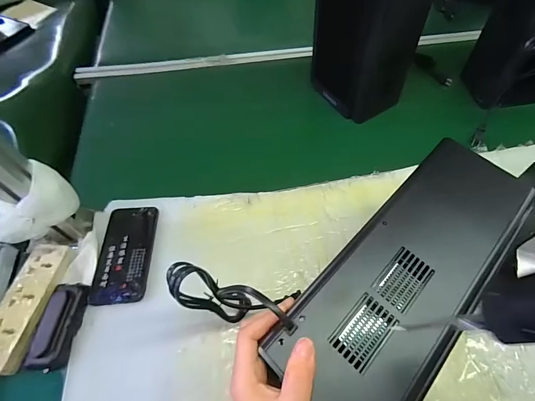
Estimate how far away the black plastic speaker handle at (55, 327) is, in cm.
44.3
